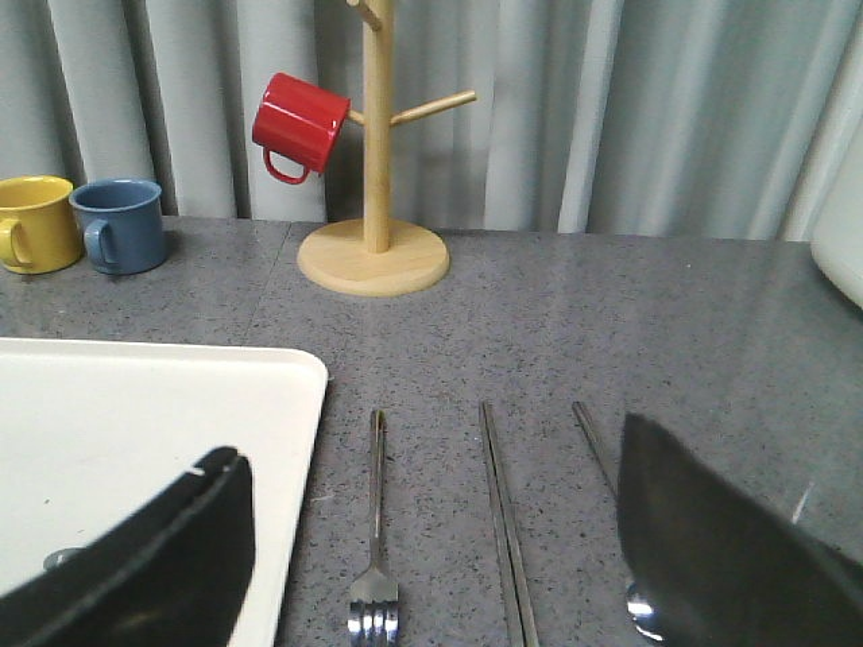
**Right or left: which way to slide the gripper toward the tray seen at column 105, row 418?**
Left.

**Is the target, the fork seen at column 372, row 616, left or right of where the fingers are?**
Left.

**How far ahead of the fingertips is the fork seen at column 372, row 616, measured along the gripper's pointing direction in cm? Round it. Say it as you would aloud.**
Sixteen centimetres.

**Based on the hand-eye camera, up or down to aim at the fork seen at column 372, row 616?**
Down.

